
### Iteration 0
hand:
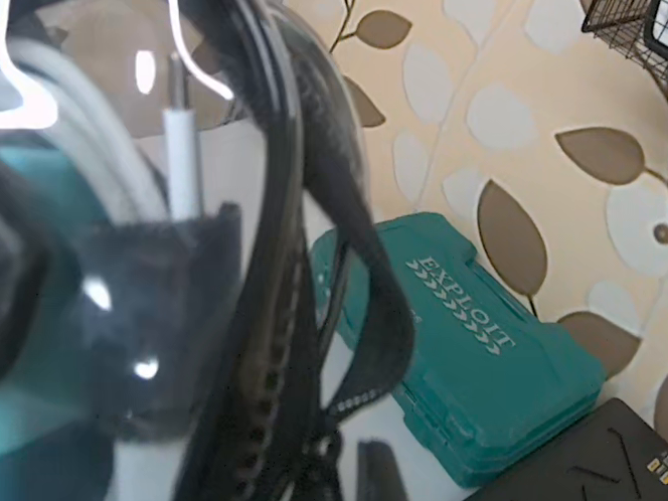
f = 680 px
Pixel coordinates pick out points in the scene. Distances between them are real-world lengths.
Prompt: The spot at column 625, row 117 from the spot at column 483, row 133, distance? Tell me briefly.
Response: 15.1 cm

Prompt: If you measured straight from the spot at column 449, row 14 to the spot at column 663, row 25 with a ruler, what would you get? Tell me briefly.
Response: Looks like 30.1 cm.

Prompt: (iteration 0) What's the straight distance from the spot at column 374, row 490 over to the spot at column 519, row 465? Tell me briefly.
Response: Around 51.9 cm.


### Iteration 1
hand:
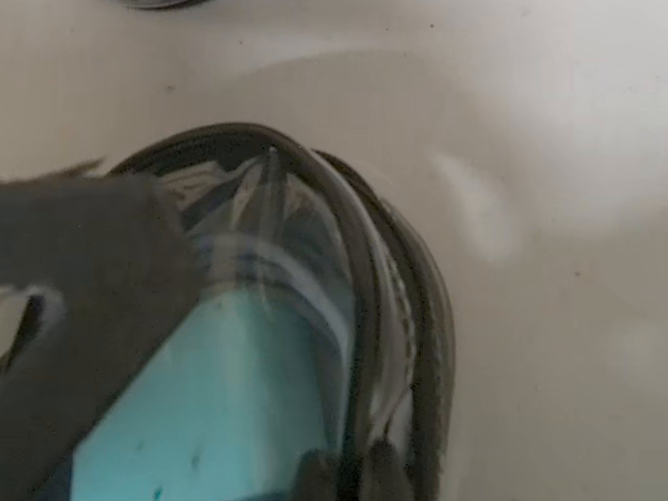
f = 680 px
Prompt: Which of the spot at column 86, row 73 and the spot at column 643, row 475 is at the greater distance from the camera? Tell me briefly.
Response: Farther: the spot at column 86, row 73

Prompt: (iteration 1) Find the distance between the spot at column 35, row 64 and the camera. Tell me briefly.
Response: Estimated at 17.4 cm.

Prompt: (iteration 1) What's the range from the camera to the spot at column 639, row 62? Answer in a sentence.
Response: I'd say 12.4 cm.


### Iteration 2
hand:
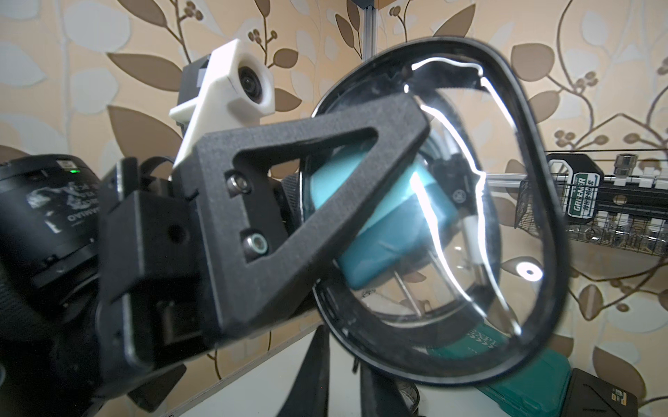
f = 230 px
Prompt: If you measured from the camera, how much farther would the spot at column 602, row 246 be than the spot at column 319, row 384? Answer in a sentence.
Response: Depth difference is 41.9 cm.


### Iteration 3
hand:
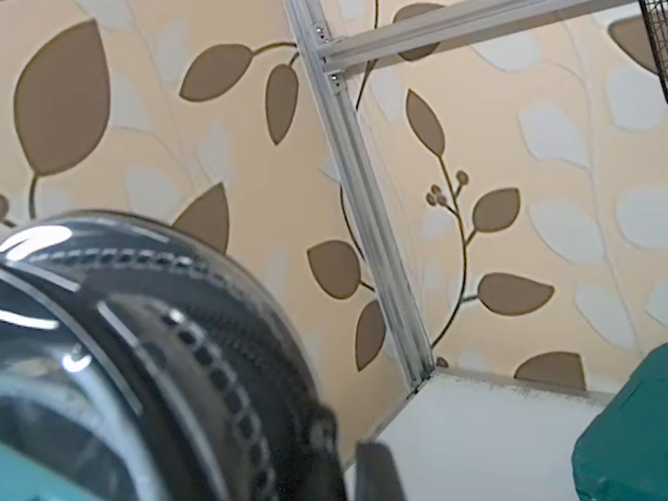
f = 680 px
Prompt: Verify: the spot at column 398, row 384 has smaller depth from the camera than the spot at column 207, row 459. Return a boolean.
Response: false


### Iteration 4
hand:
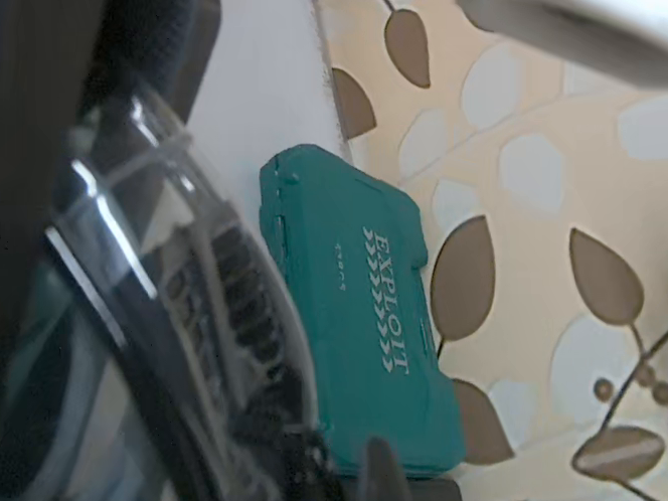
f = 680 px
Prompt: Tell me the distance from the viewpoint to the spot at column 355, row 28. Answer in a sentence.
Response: It's roughly 81.0 cm from the lens.

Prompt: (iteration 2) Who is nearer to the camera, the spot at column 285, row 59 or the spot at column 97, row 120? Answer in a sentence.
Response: The nearer one is the spot at column 97, row 120.

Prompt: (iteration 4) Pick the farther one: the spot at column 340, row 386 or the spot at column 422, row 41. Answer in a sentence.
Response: The spot at column 422, row 41 is more distant.

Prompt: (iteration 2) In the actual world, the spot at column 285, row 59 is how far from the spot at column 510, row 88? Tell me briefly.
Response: Just about 67.2 cm.

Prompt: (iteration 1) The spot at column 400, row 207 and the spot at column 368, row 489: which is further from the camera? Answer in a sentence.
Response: The spot at column 400, row 207 sits farther back.

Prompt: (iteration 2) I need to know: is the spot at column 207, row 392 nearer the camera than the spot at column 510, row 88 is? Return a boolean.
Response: false

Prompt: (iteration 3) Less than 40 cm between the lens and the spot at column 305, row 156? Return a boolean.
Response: false

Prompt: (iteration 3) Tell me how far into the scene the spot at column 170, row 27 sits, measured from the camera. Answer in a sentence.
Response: It's roughly 74.0 cm from the lens.

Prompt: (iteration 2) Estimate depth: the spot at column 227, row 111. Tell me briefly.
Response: Roughly 13.3 cm from the viewpoint.

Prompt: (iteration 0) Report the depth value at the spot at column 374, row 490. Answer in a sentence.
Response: I'd say 9.1 cm.

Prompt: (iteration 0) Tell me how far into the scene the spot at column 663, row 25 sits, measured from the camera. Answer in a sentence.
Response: It's 44.6 cm away.

